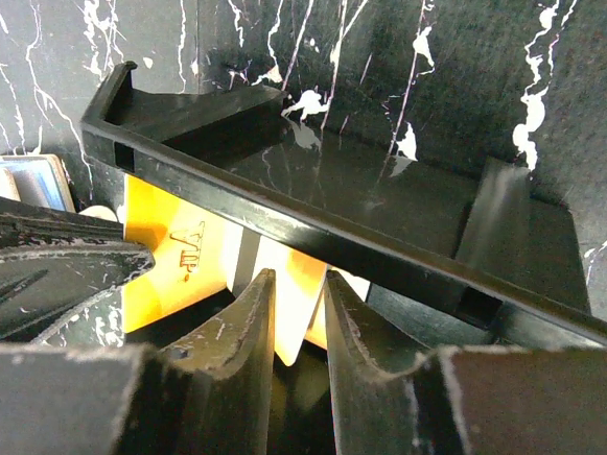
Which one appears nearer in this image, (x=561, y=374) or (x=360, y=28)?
(x=561, y=374)

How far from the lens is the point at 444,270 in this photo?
7.7 centimetres

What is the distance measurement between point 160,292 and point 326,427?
0.281ft

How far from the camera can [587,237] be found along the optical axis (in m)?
0.136

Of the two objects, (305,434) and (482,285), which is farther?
(305,434)

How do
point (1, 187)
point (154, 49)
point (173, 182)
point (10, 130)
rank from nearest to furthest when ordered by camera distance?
1. point (173, 182)
2. point (154, 49)
3. point (1, 187)
4. point (10, 130)

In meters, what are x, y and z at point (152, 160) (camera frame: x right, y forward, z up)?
(-0.036, 0.096, 0.016)

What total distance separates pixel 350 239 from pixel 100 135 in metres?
0.067

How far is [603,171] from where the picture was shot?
12.5 centimetres

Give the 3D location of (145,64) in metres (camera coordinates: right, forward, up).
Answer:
(-0.073, 0.188, 0.075)

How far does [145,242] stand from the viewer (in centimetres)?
14.6

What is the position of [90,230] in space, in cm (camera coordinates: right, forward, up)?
(-6.8, 12.9, -0.1)

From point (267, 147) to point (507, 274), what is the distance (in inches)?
2.98

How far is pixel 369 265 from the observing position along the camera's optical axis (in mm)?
84

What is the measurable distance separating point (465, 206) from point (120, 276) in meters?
0.114

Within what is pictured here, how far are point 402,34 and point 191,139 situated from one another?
0.079 meters

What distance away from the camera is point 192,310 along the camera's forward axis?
0.603ft

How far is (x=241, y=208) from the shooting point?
0.090m

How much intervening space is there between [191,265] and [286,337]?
0.050 metres

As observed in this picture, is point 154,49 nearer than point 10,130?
Yes

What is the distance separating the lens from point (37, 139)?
0.827 feet

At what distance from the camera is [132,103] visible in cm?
11.5

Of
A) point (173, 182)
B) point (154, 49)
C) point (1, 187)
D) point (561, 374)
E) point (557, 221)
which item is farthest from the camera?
point (1, 187)
